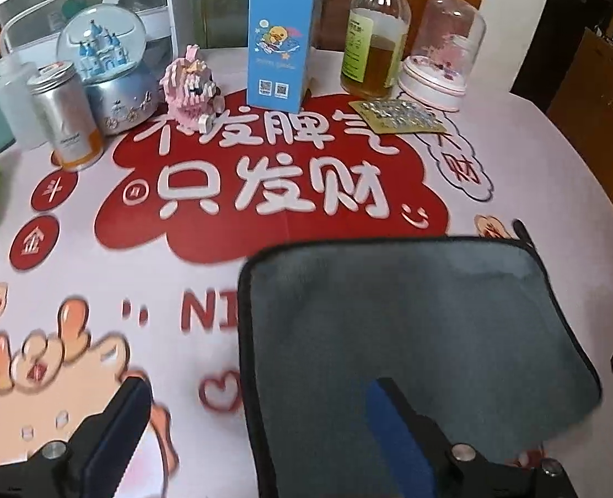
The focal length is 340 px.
What depth would a depth sensor at the camera report for the spot at (x=159, y=150)?
Answer:
It's about 31.7 cm away.
How far is the spot at (x=195, y=136) beyond the spot at (x=130, y=254) as seen from the camera?
Answer:
Something like 9.5 cm.
Give me the depth of the spot at (x=297, y=418).
Answer:
Maybe 17.6 cm.
Out of the spot at (x=378, y=355) and the spot at (x=258, y=413), which one is the farther away?
Answer:
The spot at (x=378, y=355) is the more distant one.
From the camera, how far is the spot at (x=405, y=444)?
Answer:
7.9 cm from the camera.
